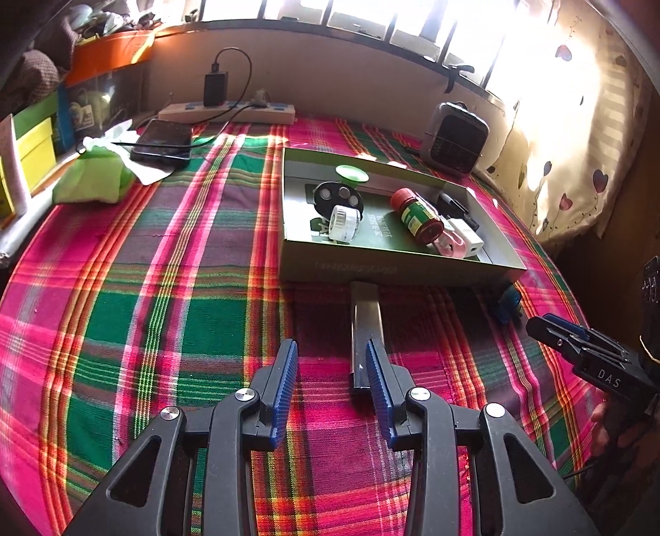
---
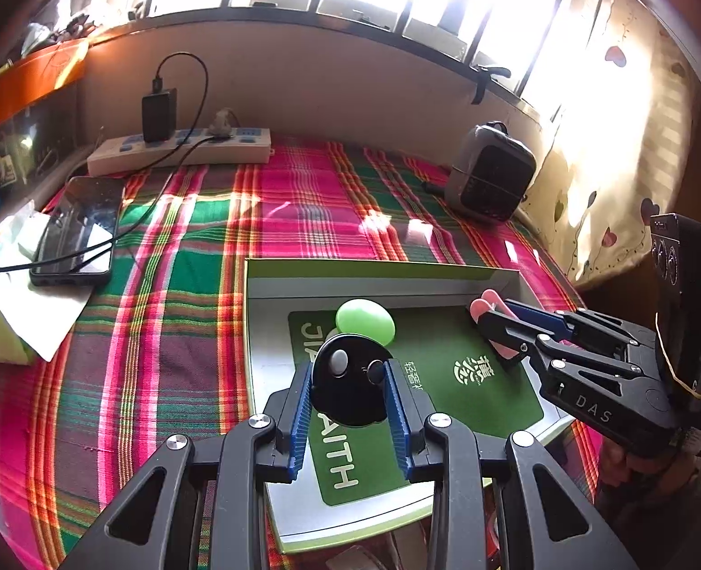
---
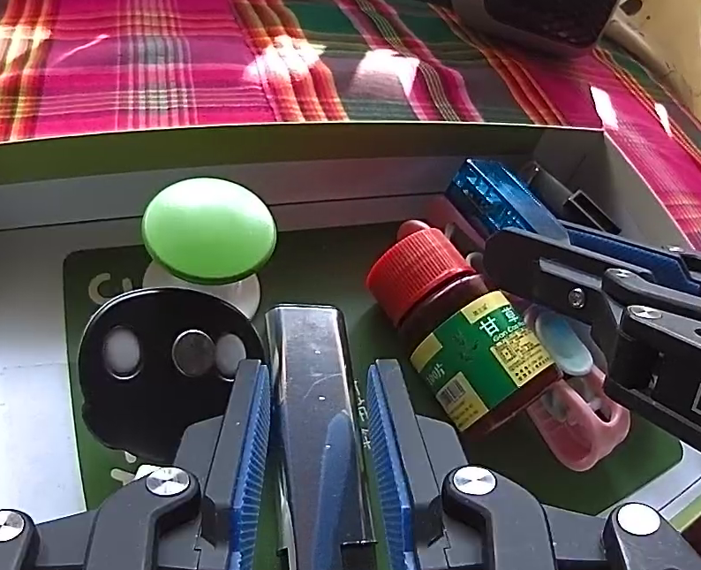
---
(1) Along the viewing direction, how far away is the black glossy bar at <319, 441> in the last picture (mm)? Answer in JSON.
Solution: {"estimate_mm": 128}
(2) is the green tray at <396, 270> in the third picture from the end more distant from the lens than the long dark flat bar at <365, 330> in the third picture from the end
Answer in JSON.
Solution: {"estimate": true}
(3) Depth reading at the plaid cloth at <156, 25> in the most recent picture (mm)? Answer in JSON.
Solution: {"estimate_mm": 237}
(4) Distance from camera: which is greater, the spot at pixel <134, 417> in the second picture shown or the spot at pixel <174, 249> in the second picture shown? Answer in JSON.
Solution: {"estimate": "spot at pixel <174, 249> in the second picture shown"}
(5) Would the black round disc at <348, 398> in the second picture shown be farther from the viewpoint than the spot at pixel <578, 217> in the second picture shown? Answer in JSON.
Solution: {"estimate": false}
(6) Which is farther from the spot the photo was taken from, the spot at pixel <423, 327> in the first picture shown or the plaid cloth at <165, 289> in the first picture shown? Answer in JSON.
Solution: {"estimate": "spot at pixel <423, 327> in the first picture shown"}
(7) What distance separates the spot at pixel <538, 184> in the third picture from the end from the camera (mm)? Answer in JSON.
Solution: {"estimate_mm": 457}
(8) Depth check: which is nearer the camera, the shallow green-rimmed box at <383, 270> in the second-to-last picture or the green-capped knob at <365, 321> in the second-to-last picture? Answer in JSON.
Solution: {"estimate": "green-capped knob"}
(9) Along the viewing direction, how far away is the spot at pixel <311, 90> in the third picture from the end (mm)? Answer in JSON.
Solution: {"estimate_mm": 443}
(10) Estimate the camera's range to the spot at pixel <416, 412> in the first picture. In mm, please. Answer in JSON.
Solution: {"estimate_mm": 70}
